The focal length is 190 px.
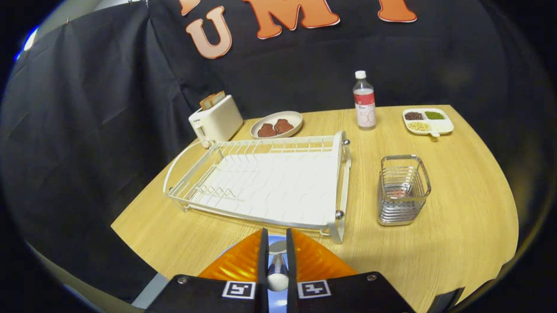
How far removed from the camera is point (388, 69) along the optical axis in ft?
1.78

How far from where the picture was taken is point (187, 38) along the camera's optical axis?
2.369 feet

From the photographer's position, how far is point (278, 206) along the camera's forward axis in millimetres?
365

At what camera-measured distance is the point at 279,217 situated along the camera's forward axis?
341 mm

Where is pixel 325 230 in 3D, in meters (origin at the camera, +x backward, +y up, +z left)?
(-0.292, -0.140, -0.077)

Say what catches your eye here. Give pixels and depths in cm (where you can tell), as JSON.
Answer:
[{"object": "divided white dish", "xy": [427, 121], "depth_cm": 41.6}, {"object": "wooden table", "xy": [453, 226]}, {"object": "cream toaster", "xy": [215, 120], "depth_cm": 61.7}, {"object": "white wire dish rack", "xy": [264, 183]}, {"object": "spoon", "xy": [277, 272]}, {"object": "metal wire basket", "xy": [403, 189]}]

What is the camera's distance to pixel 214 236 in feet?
1.10

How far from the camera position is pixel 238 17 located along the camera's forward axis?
0.59 meters

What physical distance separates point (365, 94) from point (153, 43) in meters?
1.05

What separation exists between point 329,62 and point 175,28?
2.722 ft

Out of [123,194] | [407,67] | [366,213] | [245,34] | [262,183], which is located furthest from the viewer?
[123,194]

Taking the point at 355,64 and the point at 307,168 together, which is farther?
the point at 355,64

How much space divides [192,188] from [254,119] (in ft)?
1.46

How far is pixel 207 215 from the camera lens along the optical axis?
392mm

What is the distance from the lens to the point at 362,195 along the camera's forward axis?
0.33 metres

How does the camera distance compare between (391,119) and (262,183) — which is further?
(391,119)

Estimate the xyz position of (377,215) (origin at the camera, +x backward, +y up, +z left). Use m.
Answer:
(-0.282, -0.115, -0.166)

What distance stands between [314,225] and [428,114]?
20.14 inches
